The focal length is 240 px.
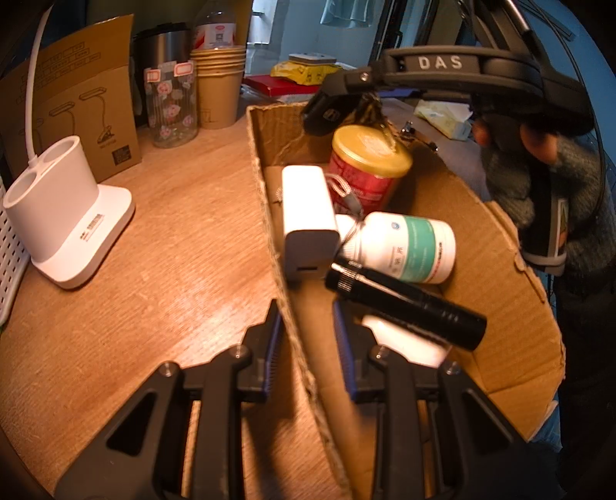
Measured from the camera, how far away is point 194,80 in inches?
7.76

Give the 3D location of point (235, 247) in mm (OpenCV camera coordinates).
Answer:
(-49, 0, 159)

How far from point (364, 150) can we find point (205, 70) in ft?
0.74

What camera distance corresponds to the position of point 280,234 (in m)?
0.17

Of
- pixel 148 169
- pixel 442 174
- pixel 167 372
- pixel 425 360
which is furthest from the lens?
pixel 148 169

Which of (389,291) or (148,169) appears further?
(148,169)

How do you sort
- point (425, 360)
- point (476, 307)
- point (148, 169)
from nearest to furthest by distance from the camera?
1. point (425, 360)
2. point (476, 307)
3. point (148, 169)

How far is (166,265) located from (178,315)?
39 millimetres

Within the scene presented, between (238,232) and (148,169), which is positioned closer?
(238,232)

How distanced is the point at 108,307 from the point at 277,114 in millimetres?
201

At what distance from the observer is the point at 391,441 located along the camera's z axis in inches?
1.60

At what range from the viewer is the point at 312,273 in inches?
5.53

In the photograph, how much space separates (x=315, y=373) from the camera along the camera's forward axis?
4.40 inches

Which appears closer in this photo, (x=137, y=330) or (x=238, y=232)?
(x=137, y=330)

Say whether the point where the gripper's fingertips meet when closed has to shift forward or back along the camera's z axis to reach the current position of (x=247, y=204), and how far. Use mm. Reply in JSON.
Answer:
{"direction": "forward", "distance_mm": 57}

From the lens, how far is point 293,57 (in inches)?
13.00

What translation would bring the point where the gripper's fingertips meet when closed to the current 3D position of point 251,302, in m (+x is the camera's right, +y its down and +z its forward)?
(-0.032, -0.002, 0.005)

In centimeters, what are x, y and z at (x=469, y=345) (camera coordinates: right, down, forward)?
(8.1, 4.9, 9.0)

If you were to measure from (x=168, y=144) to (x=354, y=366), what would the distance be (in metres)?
0.29

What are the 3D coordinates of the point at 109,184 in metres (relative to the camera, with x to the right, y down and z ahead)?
(-0.211, -0.068, 0.180)

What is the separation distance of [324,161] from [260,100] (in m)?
0.25

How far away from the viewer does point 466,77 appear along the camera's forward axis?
0.07m

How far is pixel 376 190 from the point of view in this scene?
14.5cm

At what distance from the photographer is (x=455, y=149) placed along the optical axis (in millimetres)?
385

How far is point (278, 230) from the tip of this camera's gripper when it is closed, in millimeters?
67

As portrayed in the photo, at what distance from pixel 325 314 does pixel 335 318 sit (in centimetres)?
2.2

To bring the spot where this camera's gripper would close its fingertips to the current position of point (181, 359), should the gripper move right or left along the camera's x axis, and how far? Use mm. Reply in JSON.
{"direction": "left", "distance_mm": 67}
